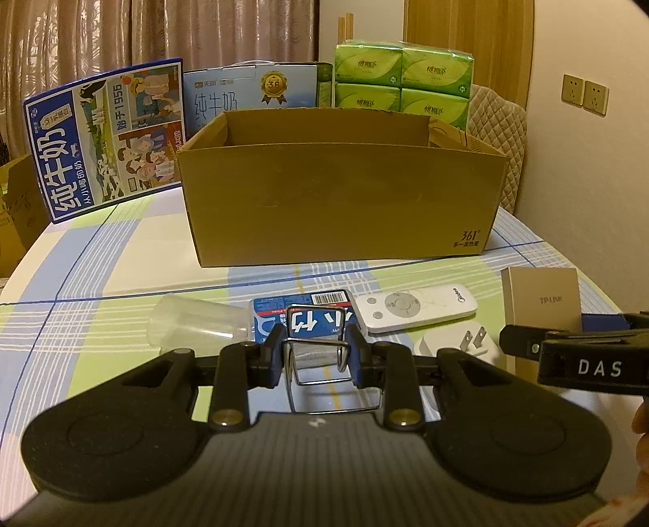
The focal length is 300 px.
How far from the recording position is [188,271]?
300 mm

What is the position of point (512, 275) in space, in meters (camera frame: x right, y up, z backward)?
(0.126, -0.012, -0.166)

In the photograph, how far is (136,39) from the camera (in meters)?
0.875

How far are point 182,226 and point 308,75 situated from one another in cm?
29.3

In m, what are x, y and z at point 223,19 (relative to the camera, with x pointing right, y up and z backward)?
(-0.419, 1.063, -0.991)

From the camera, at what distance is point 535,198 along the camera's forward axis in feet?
2.567

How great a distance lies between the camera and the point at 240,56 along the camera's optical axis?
3.677ft

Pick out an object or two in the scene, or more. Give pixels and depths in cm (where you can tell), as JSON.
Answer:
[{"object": "open cardboard box", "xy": [341, 203], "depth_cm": 27.4}, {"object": "blue-labelled clear case", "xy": [276, 310]}, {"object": "white remote", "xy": [414, 308], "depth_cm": 24.4}, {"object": "bent metal wire clip", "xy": [302, 324]}, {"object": "clear plastic cup", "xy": [195, 324]}, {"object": "white plug adapter", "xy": [458, 345]}]

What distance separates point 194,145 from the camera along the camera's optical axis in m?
0.261

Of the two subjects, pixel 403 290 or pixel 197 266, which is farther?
pixel 197 266

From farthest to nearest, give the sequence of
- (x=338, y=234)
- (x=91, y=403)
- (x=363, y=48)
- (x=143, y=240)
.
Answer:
(x=363, y=48), (x=143, y=240), (x=338, y=234), (x=91, y=403)

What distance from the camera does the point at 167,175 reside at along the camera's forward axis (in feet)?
1.500

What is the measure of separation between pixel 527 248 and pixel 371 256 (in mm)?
240

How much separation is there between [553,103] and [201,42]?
1421mm

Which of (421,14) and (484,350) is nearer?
(484,350)

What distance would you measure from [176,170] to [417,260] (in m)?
0.407

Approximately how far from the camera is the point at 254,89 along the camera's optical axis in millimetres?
437

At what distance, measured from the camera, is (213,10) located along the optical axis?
3.132 ft
